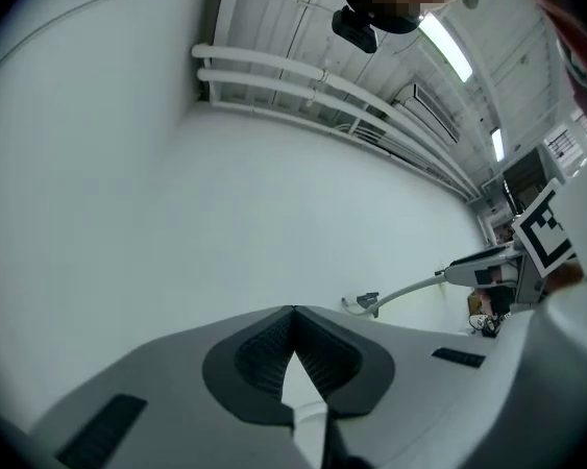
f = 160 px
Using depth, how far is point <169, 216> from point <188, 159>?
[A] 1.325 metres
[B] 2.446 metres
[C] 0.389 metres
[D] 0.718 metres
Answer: C
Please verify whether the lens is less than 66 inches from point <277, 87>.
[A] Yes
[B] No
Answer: A
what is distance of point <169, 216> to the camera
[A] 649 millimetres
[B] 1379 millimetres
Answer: A
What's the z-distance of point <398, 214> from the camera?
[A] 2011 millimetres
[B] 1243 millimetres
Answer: B
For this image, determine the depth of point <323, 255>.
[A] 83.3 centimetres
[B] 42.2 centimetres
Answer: A
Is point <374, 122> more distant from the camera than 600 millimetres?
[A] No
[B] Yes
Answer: B
